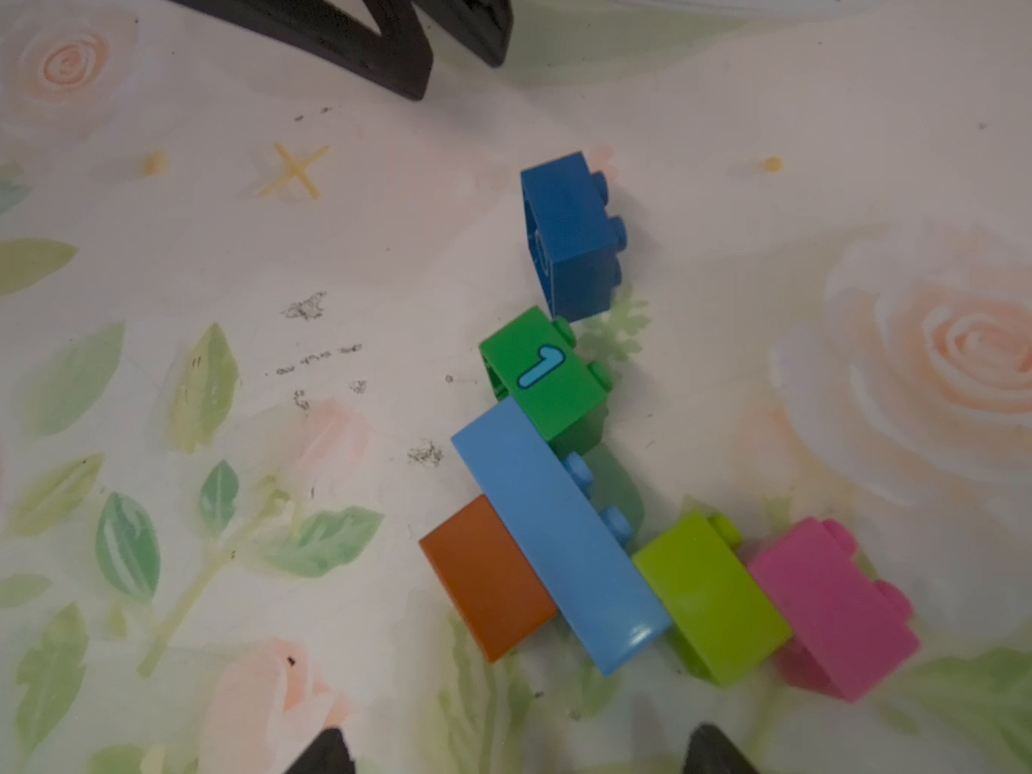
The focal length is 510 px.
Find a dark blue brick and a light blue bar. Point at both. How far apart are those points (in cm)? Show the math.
Dark blue brick: at (573, 233), depth ≈ 14.2 cm
Light blue bar: at (589, 577), depth ≈ 11.4 cm
Difference across the image ≈ 8.4 cm
Depth difference = 14.2 − 11.4 = 2.8 cm
Straight-line distance = √(difference across the image² + depth difference²) = √(8.4² + 2.8²) = 8.9 cm
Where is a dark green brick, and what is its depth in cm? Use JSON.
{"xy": [545, 376], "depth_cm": 13.0}
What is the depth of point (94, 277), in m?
0.20
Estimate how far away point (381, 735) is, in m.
0.14
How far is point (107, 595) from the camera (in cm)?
15.9
